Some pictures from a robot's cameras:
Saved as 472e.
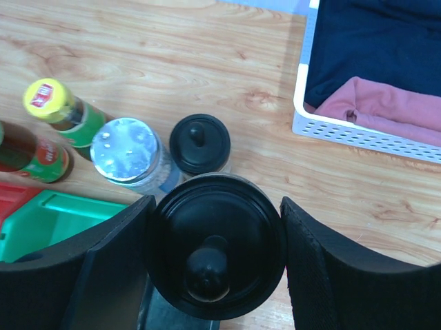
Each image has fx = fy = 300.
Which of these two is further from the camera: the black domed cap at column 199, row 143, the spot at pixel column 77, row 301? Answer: the black domed cap at column 199, row 143
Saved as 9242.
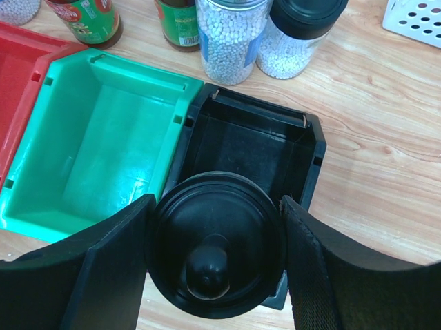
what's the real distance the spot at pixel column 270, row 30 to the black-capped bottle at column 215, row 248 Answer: 8.5 inches
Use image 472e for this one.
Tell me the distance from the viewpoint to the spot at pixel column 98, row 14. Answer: 18.1 inches
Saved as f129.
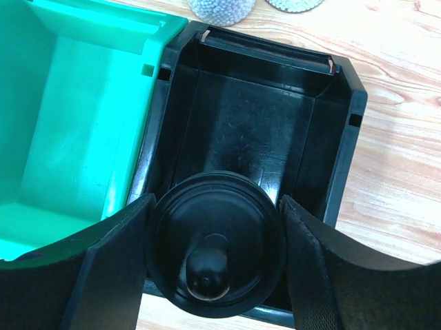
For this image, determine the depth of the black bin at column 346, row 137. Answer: 6.5 inches
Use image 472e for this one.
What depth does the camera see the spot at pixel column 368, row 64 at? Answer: 14.3 inches
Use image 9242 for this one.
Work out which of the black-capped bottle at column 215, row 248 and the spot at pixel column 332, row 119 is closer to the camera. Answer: the black-capped bottle at column 215, row 248
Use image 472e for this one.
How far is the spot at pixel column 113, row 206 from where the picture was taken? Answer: 14.1 inches
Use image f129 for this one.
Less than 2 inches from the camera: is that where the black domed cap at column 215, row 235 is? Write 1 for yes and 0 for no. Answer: 0
